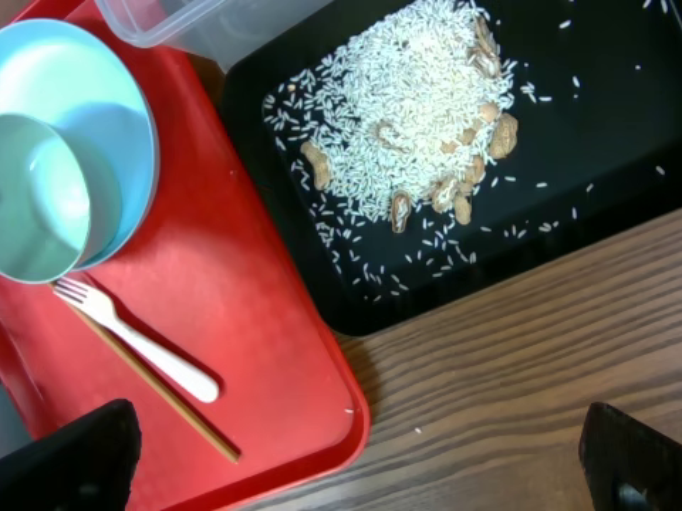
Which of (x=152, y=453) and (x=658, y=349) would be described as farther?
(x=152, y=453)

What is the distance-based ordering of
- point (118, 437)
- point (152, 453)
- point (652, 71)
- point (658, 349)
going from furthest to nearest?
point (152, 453)
point (658, 349)
point (652, 71)
point (118, 437)

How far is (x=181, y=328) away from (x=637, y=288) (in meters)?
0.326

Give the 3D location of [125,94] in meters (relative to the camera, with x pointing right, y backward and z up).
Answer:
(-0.156, -0.339, 0.117)

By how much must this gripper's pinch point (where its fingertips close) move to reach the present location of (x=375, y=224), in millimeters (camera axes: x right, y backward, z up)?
(20, -219, 55)

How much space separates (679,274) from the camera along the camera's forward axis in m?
0.270

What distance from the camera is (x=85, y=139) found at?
1.148 feet

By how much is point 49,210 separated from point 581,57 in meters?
0.404

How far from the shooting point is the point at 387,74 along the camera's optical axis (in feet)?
0.966

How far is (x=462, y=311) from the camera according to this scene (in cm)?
31.0

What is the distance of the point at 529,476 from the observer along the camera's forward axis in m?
0.316

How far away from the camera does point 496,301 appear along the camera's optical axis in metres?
0.303

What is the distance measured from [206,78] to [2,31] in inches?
6.06

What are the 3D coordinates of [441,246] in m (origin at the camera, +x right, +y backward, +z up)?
(0.067, -0.305, 0.006)

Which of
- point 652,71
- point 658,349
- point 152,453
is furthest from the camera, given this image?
point 152,453

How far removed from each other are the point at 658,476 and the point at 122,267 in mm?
380

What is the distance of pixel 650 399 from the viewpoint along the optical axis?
28.6cm

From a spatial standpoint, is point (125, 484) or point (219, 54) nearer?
point (125, 484)

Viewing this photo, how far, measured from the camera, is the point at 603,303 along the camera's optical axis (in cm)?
28.5

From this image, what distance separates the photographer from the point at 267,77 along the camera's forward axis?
0.305 m

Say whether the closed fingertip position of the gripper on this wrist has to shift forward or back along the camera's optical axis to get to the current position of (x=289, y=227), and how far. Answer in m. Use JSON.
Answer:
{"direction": "forward", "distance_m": 0.220}

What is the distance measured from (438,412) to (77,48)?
14.58 inches

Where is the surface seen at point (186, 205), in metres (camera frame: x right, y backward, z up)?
(-0.116, -0.351, 0.038)

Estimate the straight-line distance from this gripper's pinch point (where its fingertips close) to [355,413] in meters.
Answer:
0.259

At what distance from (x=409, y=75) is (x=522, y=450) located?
264 mm

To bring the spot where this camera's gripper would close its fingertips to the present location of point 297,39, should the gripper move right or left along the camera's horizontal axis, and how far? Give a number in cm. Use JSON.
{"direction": "left", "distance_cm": 3.0}

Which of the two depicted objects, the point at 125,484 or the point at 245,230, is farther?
the point at 245,230
